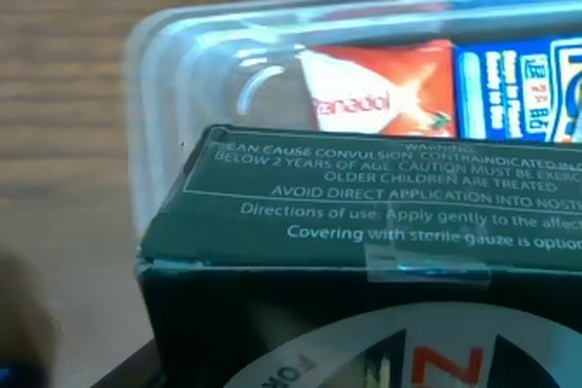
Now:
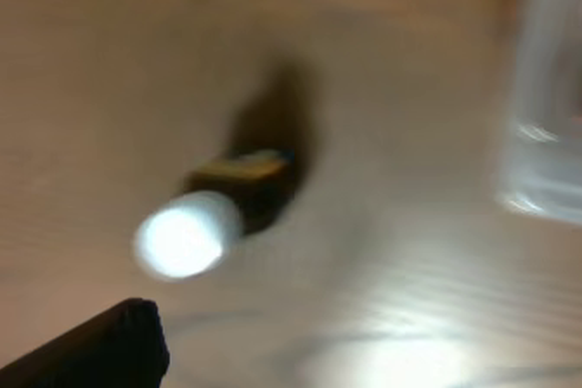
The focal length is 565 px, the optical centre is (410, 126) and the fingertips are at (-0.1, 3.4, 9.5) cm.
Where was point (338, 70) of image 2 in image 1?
[45, 253]
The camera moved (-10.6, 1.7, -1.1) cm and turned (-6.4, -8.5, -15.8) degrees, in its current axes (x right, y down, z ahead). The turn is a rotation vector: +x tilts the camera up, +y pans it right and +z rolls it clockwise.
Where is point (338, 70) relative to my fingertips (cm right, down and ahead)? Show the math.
Same point in image 1: (45, 253)
Lens distortion: small
Corrected for the turn = (45, 253) rotated by (6.4, 8.5, 15.8) degrees = (146, 98)
Disparity in x = 146 - 338 = -192 px
Pixels from centre = 146 - 410 = -264 px
Depth = (focal length * move right - pixels from centre * move ahead) / disparity = (565 * (-10.6) - (-264) * (-1.1)) / (-192) = (-5989 - 290.4) / (-192) = -6279.4 / (-192) = 32.7 cm
Right of the camera = (x - centre x) * depth / focal length = (338 - 410) * 32.7 / 565 = -4.2 cm
Down from the camera = (y - centre y) * depth / focal length = (70 - 126) * 32.7 / 565 = -3.2 cm
From the fingertips = (right, down, depth) - fingertips = (-4.2, -3.2, 32.7) - (-0.1, 3.4, 9.5) = (-4.1, -6.6, 23.2) cm
Between the fingers? no
